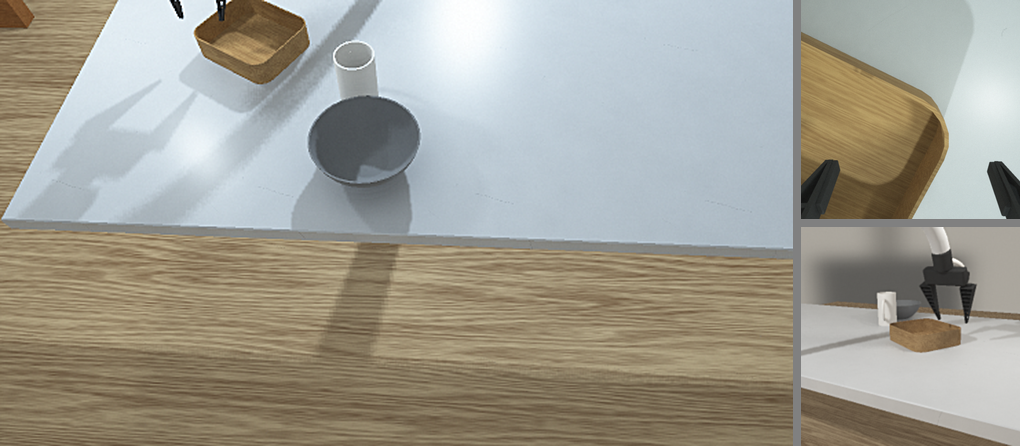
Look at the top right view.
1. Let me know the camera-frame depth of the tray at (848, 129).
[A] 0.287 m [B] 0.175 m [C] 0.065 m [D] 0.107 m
[B] 0.175 m
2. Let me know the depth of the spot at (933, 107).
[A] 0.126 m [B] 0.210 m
[A] 0.126 m
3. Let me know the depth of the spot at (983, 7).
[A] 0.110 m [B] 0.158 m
[B] 0.158 m
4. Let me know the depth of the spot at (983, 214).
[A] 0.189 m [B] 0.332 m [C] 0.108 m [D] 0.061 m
[A] 0.189 m
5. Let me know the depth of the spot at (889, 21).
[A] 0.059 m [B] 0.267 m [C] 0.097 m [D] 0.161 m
[D] 0.161 m
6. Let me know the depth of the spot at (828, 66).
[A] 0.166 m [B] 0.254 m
[A] 0.166 m
